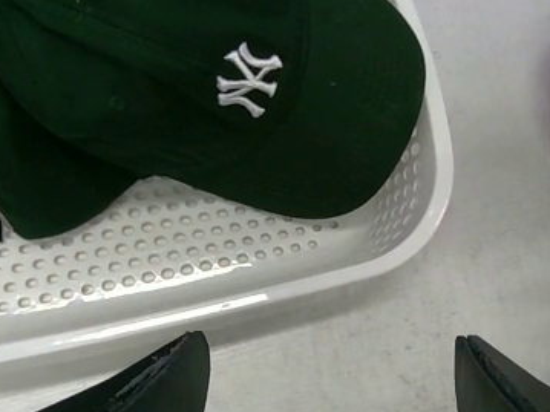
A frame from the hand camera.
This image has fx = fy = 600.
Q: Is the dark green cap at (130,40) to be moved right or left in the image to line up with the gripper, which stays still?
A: right
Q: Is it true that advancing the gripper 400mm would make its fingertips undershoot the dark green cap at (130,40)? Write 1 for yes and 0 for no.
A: 0
